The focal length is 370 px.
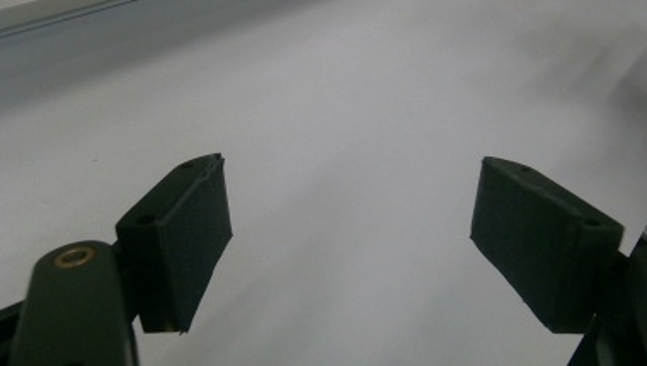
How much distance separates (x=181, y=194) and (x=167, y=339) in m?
0.083

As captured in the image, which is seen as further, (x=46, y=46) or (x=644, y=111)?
(x=644, y=111)

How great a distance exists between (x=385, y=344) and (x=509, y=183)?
0.096m

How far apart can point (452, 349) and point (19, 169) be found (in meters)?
0.201

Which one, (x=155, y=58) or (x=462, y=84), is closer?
(x=155, y=58)

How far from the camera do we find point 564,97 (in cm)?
27.2

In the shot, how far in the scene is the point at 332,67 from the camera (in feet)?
0.757

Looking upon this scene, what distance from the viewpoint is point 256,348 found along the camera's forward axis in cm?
14.3

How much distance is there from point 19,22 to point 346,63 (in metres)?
0.171

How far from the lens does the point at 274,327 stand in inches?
5.82

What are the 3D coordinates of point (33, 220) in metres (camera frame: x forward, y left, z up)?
(0.147, 0.115, -0.015)

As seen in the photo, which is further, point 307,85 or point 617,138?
point 617,138

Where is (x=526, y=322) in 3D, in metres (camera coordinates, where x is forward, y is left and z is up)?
(0.175, -0.098, -0.067)

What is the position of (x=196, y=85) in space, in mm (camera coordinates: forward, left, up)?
(199, 68, 52)

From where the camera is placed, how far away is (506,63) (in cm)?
27.6

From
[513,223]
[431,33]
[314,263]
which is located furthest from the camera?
[431,33]

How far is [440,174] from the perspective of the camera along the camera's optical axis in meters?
0.208

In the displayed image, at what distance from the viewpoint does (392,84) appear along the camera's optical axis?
0.236 meters

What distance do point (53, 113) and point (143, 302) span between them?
0.466 ft

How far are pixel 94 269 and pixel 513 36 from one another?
0.328m

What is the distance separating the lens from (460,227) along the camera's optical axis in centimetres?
19.3

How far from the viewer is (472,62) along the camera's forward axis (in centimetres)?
26.7

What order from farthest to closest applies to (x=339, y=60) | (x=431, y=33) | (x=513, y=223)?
(x=431, y=33) > (x=339, y=60) > (x=513, y=223)
